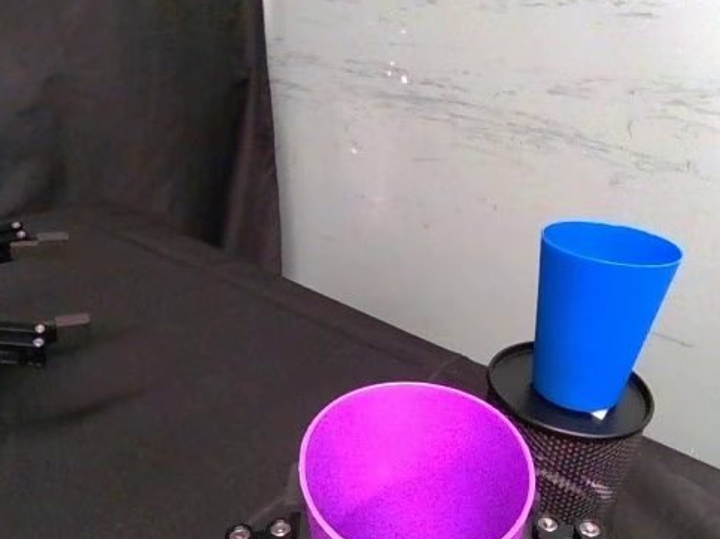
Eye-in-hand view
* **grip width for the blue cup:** 1.9 inches
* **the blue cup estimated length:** 3.7 inches
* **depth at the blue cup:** 9.7 inches
